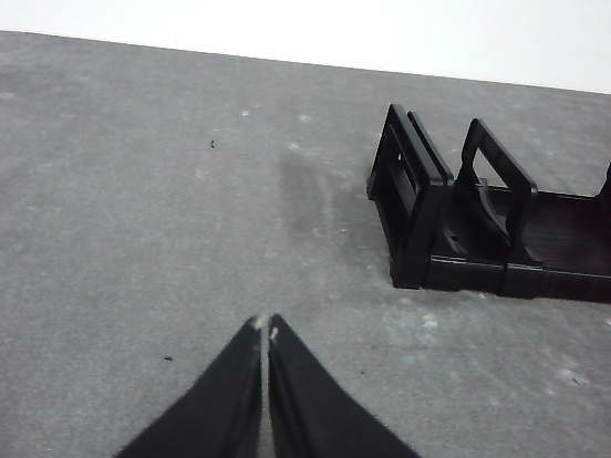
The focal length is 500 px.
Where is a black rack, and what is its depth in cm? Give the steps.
Position in the image: (516, 239)
Endpoints: (485, 290), (497, 140)
Size in the image = sqrt((497 - 485)^2 + (290 - 140)^2) = 150 px
True size ≈ 10.1 cm
Depth = focal length * true size / size in the image = 500 * 10.1 / 150 = 33.7 cm
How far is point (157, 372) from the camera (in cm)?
24.7
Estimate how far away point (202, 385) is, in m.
0.089
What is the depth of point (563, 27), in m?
0.693
